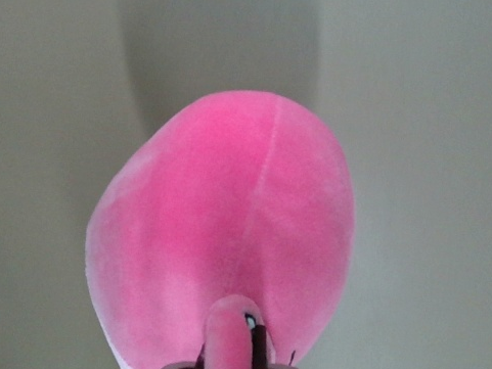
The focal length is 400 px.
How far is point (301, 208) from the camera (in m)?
0.163
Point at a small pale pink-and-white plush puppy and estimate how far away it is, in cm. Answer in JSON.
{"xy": [223, 222], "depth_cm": 15.1}
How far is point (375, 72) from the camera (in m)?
0.325
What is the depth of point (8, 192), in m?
0.408
